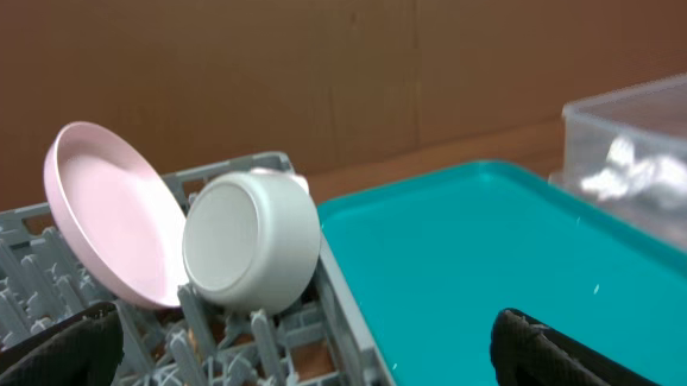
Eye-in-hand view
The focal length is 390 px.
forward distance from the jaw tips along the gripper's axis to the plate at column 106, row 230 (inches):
8.2
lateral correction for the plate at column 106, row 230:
left
